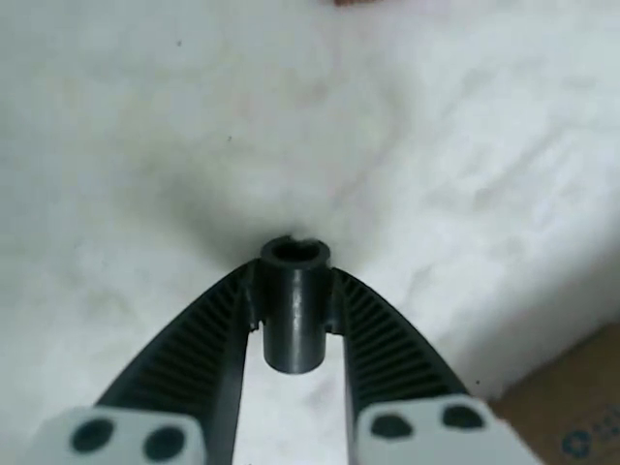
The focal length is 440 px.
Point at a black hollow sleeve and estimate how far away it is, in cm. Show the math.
Pixel: (294, 319)
Opposite edges: (294, 240), (294, 373)
Size in the image = 373 − 240 = 133 px
Real size ≈ 4.1 cm
Depth = focal length × real size / size in the image = 440 × 4.1 / 133 = 13.6 cm
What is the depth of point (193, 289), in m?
0.147
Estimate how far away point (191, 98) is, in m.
0.118
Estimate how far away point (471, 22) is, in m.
0.113
